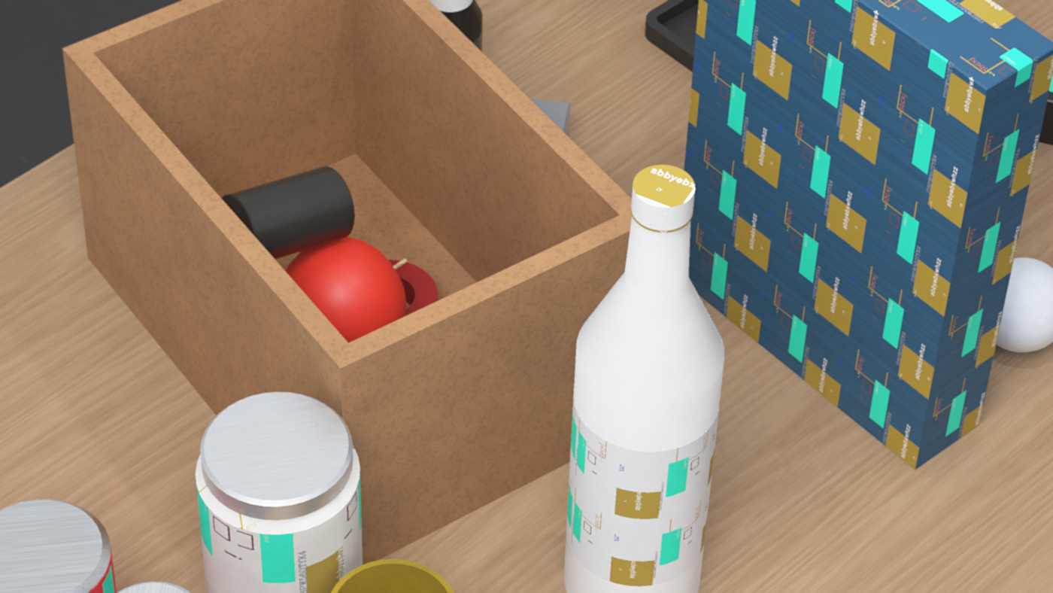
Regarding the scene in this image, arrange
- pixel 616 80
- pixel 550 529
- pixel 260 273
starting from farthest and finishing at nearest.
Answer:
pixel 616 80, pixel 550 529, pixel 260 273

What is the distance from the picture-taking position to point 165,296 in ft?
5.392

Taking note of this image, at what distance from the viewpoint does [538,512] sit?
1.606 metres

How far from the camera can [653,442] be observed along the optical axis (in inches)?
56.54

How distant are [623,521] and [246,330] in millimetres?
237

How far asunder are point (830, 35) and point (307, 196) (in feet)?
1.021

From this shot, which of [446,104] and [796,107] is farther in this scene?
[446,104]

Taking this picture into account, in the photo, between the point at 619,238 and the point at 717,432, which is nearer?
the point at 619,238

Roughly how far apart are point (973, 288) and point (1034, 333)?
13.6 centimetres

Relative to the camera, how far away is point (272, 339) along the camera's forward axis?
151.8 cm

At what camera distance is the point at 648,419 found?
142.4cm

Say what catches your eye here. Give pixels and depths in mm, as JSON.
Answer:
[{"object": "cylinder", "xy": [296, 211], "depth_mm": 1588}, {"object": "jar", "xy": [278, 497], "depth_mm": 1425}]

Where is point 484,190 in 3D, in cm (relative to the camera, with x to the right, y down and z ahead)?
(-2.5, -6.3, 166.7)

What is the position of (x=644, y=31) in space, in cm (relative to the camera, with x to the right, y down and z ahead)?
(8.0, -17.8, 190.3)

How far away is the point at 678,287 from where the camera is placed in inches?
54.83

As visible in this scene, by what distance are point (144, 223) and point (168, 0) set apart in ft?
5.810

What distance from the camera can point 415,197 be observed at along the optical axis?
5.761ft

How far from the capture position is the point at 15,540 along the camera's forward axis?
4.729 feet
